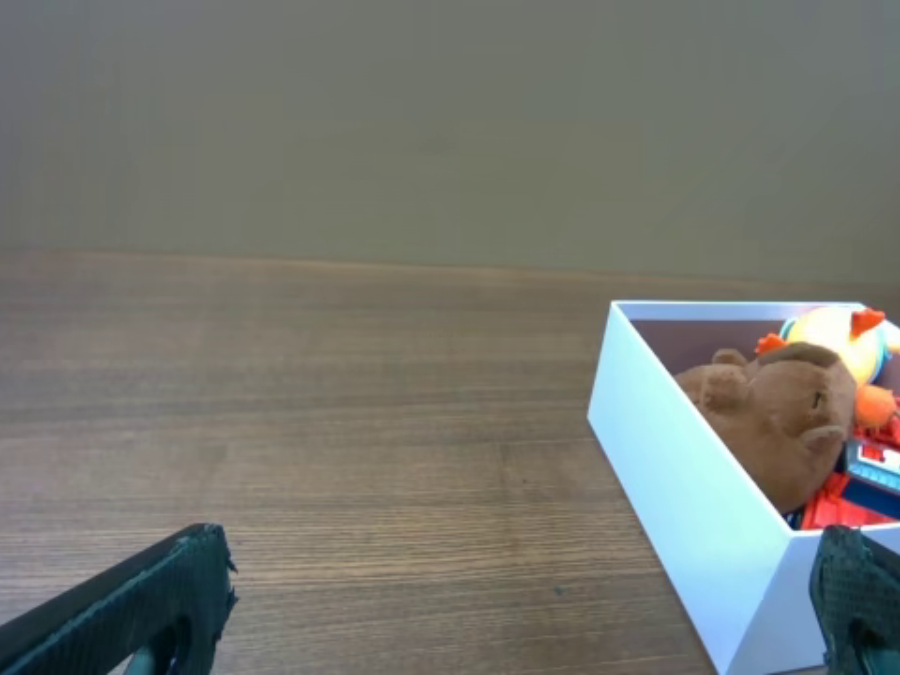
Estimate how far the brown teddy sits to the left or right of the gripper tips.
=> 12.6 centimeters right
How far must I push the gripper forward so the fingertips line up with the brown teddy?
=> 18.9 centimeters
